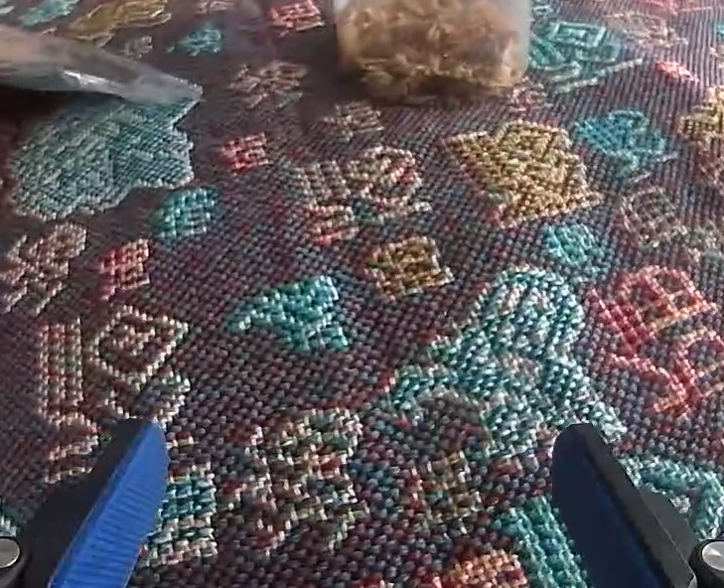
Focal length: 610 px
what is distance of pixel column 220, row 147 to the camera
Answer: 22.2 centimeters
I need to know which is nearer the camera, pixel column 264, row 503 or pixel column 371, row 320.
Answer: pixel column 264, row 503
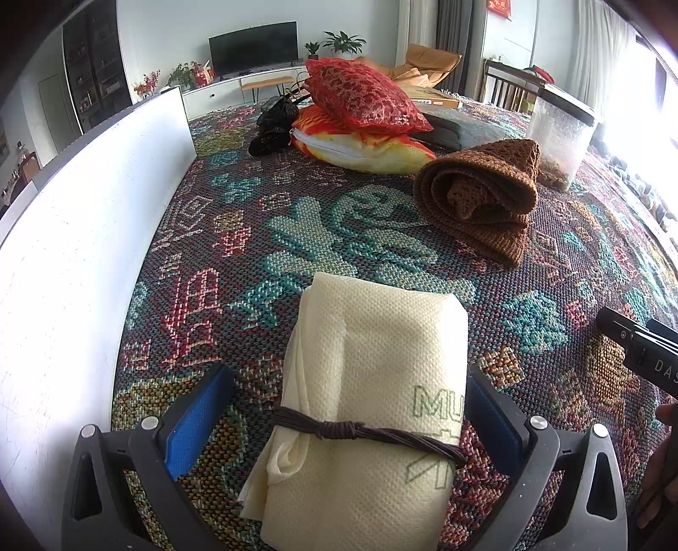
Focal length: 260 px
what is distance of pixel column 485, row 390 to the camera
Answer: 8.1 centimeters
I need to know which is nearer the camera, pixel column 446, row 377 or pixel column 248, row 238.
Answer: pixel column 446, row 377
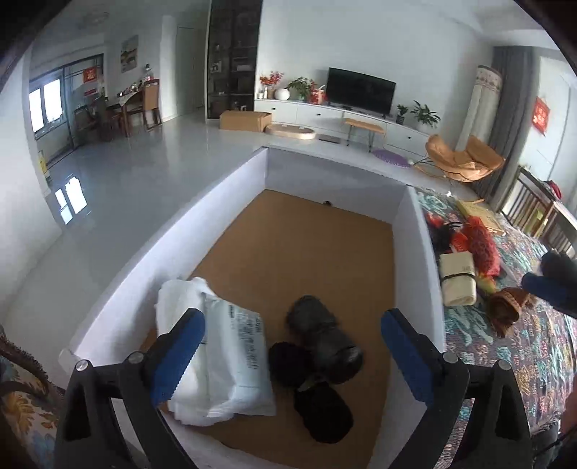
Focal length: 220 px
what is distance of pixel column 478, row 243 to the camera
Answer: 31.6 centimeters
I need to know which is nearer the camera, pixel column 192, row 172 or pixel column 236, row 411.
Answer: pixel column 236, row 411
